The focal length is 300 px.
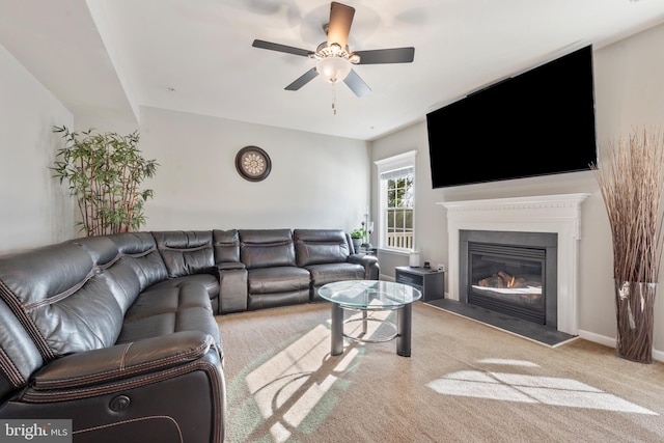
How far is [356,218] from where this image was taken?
5691 millimetres

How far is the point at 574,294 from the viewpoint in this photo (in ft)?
9.41

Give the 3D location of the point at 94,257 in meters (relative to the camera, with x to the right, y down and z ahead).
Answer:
(-1.56, 0.24, 2.00)

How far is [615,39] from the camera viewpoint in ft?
8.43

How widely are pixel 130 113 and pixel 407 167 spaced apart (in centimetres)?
390

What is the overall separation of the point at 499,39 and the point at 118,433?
3.41 metres

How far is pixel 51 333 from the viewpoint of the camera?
1.14 meters

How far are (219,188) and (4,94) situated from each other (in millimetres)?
2462

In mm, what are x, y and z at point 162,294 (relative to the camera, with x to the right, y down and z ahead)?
(-1465, 627, 2629)

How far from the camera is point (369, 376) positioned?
85.4 inches

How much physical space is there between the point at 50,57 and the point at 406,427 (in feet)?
11.7

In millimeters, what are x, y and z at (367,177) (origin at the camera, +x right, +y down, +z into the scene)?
(683, -831, 5805)

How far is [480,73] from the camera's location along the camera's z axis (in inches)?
122

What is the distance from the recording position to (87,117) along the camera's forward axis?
376cm

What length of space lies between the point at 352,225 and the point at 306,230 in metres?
1.18

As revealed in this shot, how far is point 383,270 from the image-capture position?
18.0 ft

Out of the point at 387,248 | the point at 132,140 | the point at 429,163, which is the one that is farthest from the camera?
the point at 387,248

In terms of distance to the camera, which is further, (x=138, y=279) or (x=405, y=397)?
(x=138, y=279)

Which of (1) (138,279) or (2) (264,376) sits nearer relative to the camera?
(2) (264,376)

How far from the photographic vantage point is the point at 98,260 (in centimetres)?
207

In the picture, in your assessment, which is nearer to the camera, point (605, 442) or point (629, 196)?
point (605, 442)

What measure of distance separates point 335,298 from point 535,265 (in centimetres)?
228

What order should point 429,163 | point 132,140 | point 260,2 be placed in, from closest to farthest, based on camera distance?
point 260,2 < point 132,140 < point 429,163
